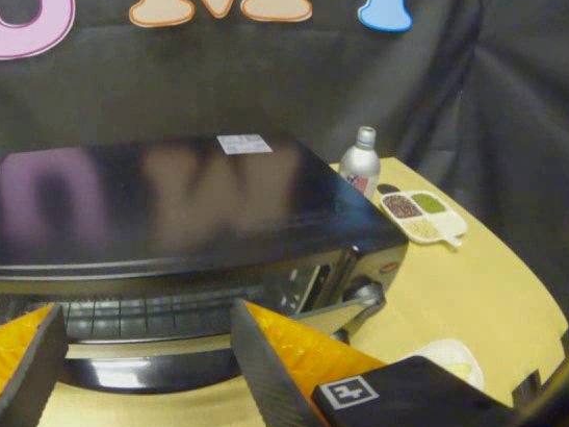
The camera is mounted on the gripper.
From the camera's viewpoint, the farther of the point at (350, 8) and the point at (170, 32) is the point at (350, 8).
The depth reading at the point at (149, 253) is 17.4 cm.
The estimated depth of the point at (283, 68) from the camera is 59.9 cm.
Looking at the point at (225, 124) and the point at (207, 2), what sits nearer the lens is the point at (207, 2).
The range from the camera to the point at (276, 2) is 51.1 cm.
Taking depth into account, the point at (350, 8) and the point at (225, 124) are 38.8 cm apart.
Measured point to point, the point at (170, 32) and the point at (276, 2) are 20.9 cm apart.
